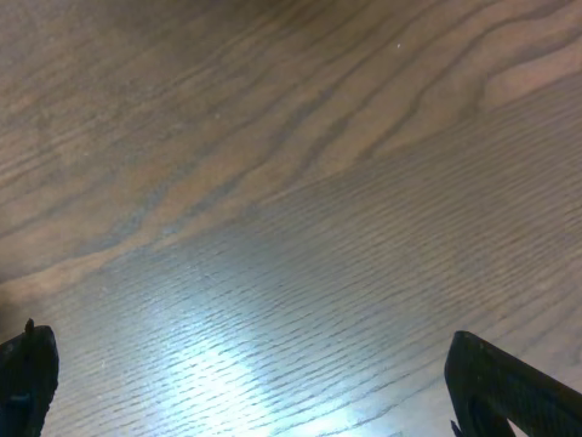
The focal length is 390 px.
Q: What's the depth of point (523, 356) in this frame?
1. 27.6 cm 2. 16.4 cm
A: 1. 27.6 cm
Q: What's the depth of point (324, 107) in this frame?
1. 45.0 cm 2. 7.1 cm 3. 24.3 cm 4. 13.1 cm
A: 3. 24.3 cm
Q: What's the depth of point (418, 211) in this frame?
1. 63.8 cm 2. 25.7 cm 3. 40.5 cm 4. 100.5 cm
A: 2. 25.7 cm
